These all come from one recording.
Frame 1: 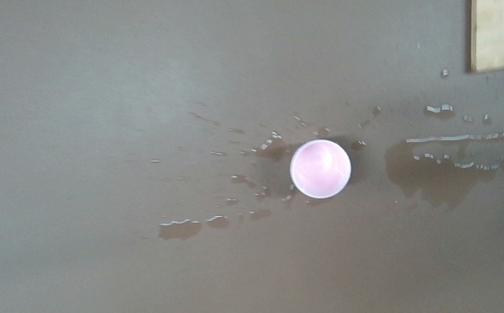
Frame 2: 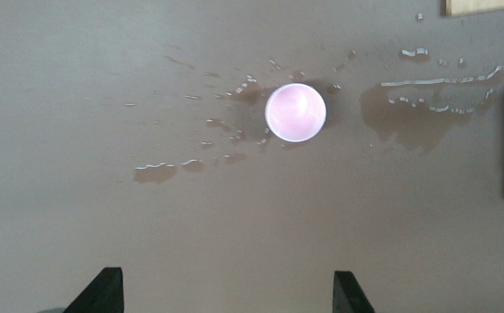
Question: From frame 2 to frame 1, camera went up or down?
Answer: up

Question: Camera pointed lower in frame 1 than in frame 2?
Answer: no

